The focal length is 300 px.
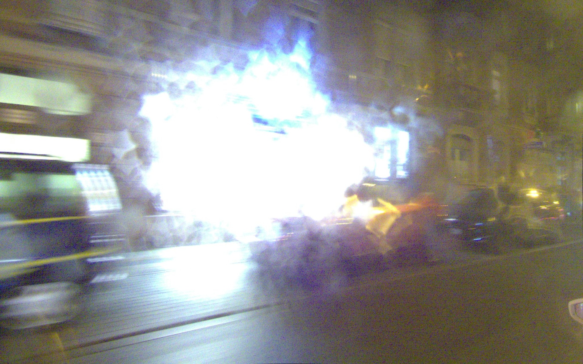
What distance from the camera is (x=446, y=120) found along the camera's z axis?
40.8 feet

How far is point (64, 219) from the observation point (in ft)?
9.76

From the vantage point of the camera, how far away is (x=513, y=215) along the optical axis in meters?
6.99

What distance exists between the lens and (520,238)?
324 inches

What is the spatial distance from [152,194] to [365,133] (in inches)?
266

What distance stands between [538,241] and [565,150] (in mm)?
15723

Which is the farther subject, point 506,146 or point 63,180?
point 506,146

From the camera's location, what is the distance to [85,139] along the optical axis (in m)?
6.14

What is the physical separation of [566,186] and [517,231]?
42.7 feet

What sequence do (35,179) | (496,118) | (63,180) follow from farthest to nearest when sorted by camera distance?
(496,118) > (35,179) > (63,180)

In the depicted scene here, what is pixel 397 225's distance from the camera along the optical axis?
519 cm

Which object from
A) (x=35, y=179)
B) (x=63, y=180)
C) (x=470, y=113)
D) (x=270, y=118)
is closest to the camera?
(x=63, y=180)

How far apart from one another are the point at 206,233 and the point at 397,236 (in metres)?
4.54

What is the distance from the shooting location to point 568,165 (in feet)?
62.0

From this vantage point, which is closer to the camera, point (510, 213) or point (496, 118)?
point (510, 213)

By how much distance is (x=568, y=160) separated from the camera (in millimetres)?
18803

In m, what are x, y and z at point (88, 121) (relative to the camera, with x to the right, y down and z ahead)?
(-4.20, -1.23, 6.12)

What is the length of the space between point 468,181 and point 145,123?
1298 centimetres

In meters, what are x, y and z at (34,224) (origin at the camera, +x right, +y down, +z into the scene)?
(-2.46, 0.37, 2.84)

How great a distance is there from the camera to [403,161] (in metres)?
11.5

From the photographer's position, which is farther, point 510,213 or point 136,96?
point 510,213

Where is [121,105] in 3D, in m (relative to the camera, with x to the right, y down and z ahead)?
(-3.70, -1.63, 6.42)

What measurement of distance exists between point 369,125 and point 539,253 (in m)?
5.63
